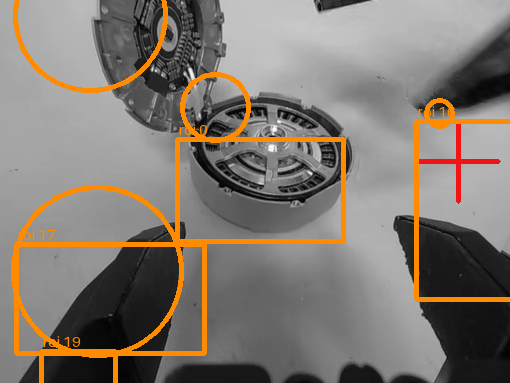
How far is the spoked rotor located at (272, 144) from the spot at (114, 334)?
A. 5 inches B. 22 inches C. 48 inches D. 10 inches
A
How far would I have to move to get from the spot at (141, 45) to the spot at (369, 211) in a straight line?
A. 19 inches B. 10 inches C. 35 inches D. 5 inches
D
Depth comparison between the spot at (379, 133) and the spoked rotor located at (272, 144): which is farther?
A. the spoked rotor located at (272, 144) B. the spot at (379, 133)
B
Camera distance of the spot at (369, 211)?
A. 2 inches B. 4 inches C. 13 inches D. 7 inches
D
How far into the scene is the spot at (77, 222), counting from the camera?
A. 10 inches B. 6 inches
B
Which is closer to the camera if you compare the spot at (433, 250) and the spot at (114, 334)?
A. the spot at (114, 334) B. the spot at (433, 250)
A
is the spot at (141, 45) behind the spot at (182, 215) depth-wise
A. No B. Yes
A
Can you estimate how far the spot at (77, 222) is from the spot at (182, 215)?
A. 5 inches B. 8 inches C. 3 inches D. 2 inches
D
